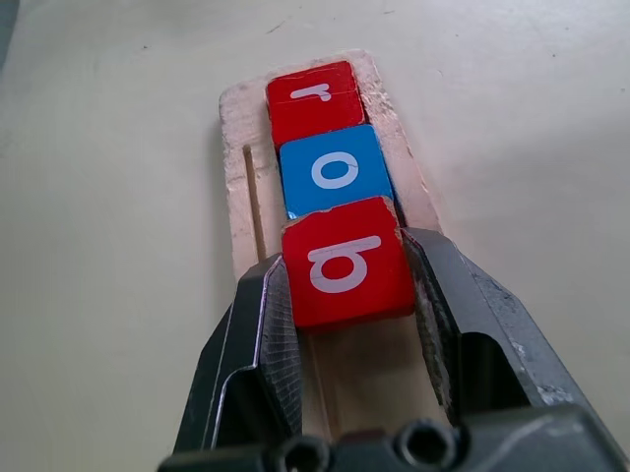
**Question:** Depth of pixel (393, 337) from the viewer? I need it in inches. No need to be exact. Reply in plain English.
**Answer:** Pixel (393, 337) has a depth from the camera of 4 in.

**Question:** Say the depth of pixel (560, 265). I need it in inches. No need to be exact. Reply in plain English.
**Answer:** From where the picture was taken, pixel (560, 265) is about 4 in away.

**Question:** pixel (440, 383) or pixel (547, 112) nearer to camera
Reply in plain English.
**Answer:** Of pixel (440, 383) and pixel (547, 112), the lower depth value goes to pixel (440, 383).

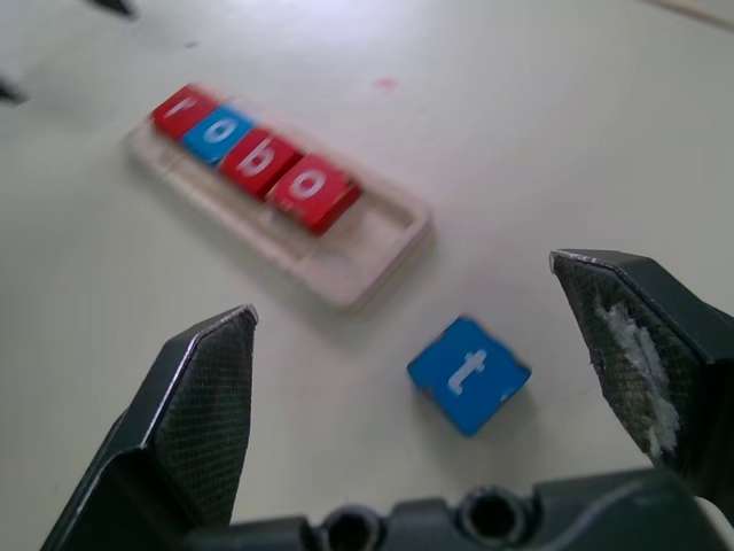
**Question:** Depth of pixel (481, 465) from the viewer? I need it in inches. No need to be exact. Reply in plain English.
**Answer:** Pixel (481, 465) has a depth from the camera of 6 in.

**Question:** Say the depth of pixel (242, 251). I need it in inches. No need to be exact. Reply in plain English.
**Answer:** From where the picture was taken, pixel (242, 251) is about 8 in away.

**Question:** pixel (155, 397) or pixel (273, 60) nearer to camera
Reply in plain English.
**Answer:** Of pixel (155, 397) and pixel (273, 60), the lower depth value goes to pixel (155, 397).

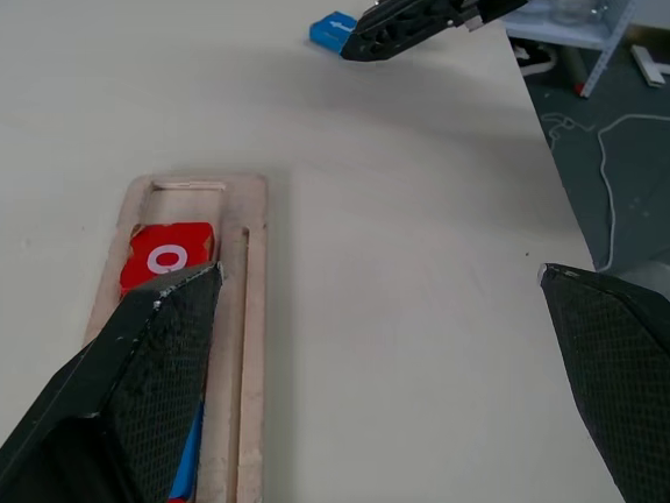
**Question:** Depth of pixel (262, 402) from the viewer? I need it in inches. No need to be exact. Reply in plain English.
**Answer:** Pixel (262, 402) has a depth from the camera of 6 in.

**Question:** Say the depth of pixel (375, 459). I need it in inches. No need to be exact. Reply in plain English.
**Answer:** From where the picture was taken, pixel (375, 459) is about 6 in away.

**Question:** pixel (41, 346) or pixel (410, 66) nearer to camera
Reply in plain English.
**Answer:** Of pixel (41, 346) and pixel (410, 66), the lower depth value goes to pixel (41, 346).

